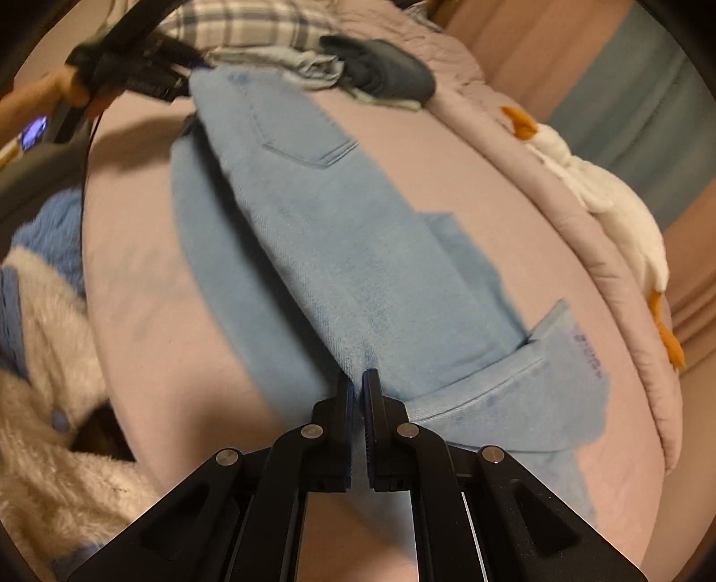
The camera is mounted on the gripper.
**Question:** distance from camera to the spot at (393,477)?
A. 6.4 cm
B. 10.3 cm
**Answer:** A

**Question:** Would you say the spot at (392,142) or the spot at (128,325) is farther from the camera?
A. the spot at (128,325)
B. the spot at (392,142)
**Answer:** B

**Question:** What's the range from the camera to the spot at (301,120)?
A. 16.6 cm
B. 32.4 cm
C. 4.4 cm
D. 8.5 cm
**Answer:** A

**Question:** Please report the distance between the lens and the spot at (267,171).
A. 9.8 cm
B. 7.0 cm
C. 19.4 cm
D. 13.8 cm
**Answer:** D

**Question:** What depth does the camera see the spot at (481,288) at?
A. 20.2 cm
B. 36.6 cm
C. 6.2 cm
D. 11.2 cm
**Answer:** A

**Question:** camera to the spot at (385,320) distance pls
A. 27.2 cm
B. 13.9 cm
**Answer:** B

